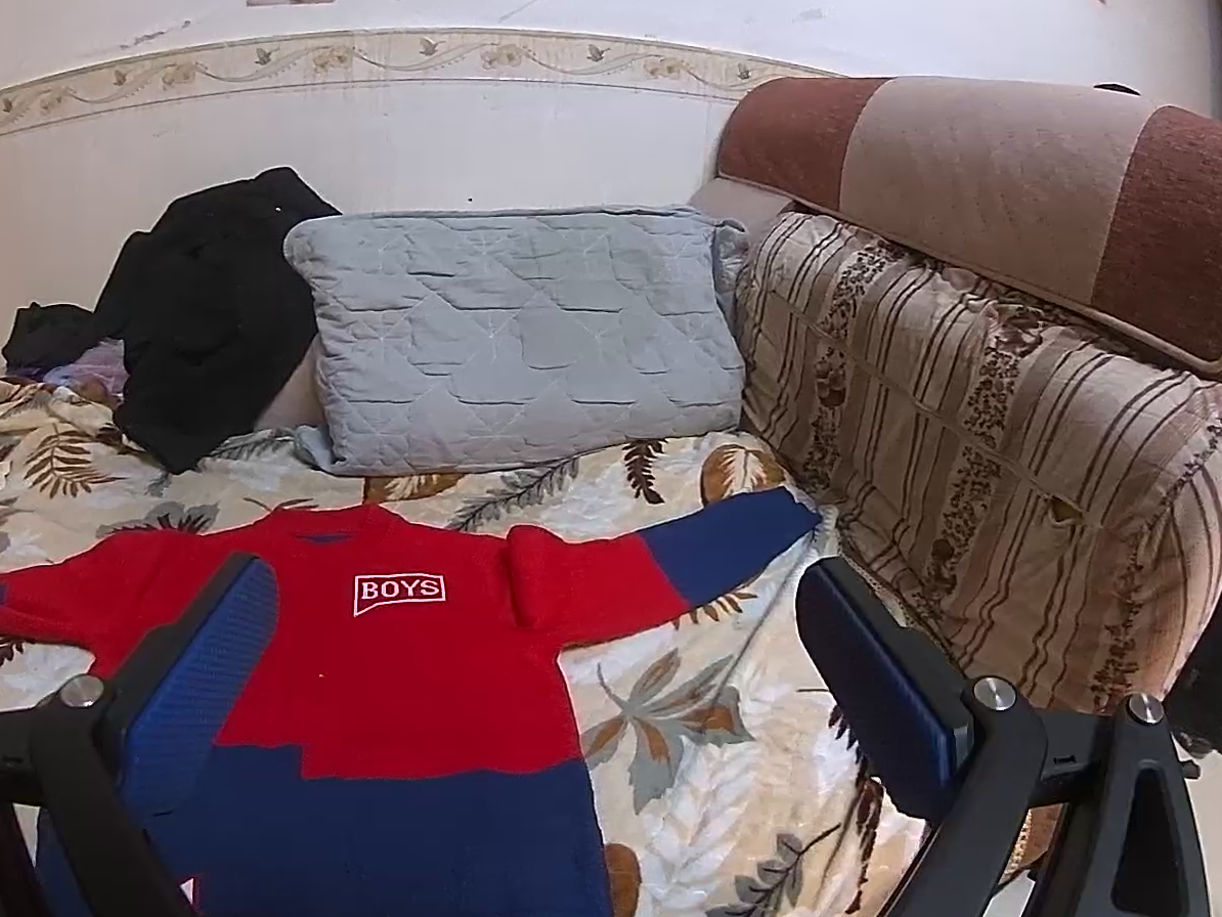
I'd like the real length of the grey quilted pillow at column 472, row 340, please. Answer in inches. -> It's 21.9 in long.
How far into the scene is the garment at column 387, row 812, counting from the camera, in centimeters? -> It's about 33.6 cm away.
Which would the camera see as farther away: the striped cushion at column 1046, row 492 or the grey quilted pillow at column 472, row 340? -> The grey quilted pillow is the farther one.
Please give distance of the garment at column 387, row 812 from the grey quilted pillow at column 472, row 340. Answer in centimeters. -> Roughly 55.3 cm in a straight line.
